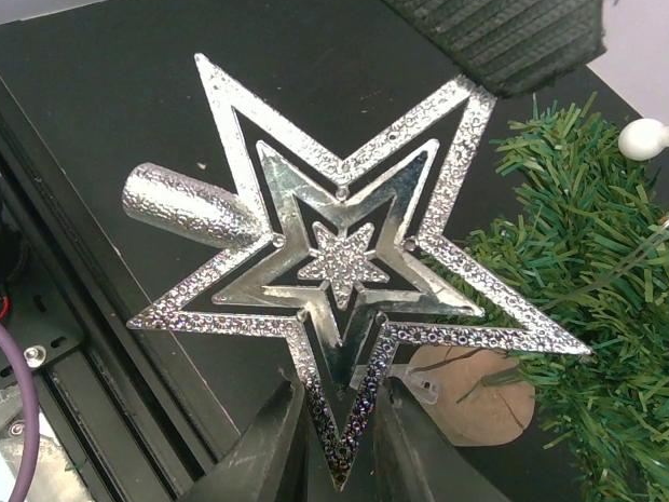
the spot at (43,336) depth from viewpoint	31.3 cm
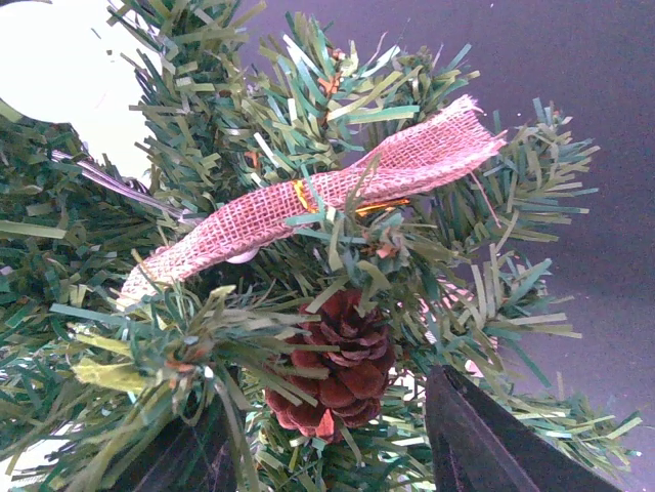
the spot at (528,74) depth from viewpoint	32.1 cm
